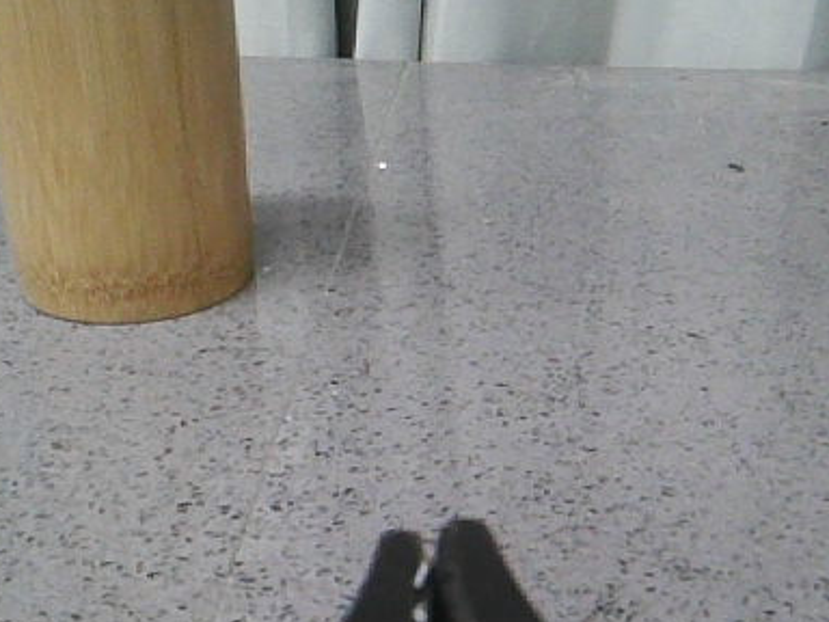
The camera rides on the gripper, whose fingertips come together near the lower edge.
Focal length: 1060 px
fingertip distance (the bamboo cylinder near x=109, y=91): 23.1 cm.
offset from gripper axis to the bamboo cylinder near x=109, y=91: 9.5 cm left and 2.4 cm up.
